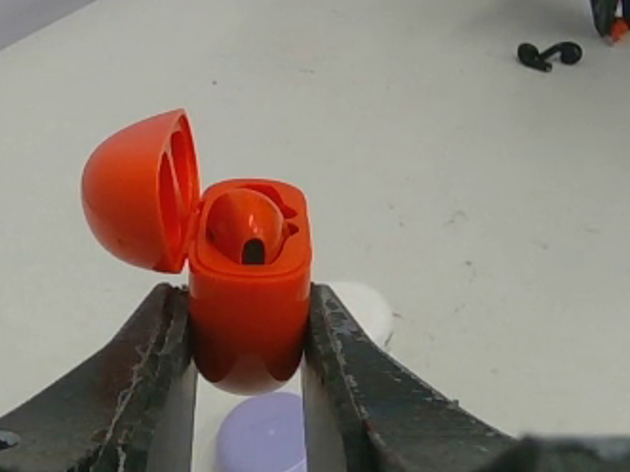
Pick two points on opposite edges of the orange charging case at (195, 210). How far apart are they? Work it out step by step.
Actual size: about 4.8 cm
Endpoints: (130, 126), (301, 347)
Size in the image = sqrt((301 - 130)^2 + (347 - 126)^2) = 279 px
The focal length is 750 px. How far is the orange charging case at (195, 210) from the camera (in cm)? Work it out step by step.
Distance = focal length * actual size / size in the image = 750 * 4.8 / 279 = 12.9 cm
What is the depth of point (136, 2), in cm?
74.1
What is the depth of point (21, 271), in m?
0.435
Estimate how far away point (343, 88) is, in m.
0.556
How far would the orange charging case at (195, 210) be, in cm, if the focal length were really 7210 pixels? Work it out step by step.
Distance = focal length * actual size / size in the image = 7210 * 4.8 / 279 = 124.0 cm
